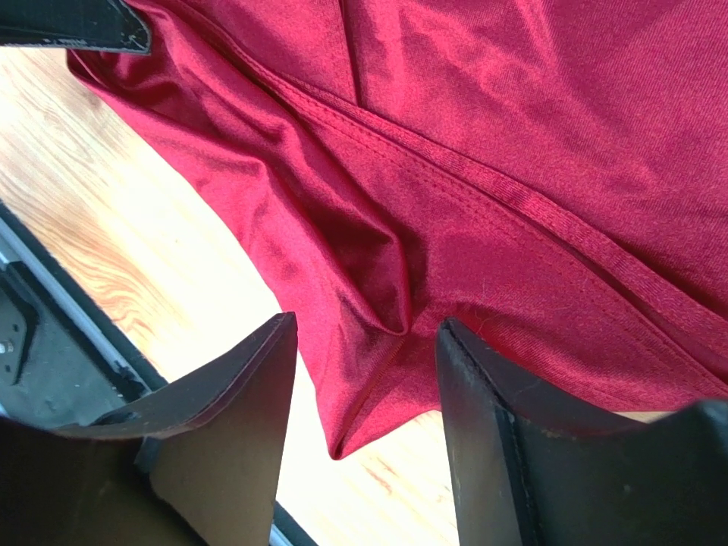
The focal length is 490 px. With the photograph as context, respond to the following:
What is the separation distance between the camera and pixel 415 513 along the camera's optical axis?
20.9 centimetres

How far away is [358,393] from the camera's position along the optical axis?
0.187m

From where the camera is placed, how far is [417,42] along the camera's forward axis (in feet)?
0.564

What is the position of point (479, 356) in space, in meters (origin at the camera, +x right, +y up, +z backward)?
(0.026, -0.018, -0.108)

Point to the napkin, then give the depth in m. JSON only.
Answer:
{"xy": [570, 149], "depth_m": 0.152}

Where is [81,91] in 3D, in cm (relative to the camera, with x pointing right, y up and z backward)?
(-16.3, 10.5, -28.0)

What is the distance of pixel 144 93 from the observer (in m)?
0.227

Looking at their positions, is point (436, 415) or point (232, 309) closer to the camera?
point (436, 415)

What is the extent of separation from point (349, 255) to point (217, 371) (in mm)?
96

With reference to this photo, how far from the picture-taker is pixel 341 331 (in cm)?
18.5

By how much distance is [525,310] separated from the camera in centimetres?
16.6

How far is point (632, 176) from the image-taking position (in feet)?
0.476

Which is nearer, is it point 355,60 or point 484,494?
point 484,494

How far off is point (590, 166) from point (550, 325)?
0.053m

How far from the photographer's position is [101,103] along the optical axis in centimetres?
27.3

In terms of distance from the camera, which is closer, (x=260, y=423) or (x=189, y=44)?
(x=260, y=423)

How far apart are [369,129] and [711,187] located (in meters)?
0.112

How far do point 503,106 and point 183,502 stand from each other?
146 millimetres
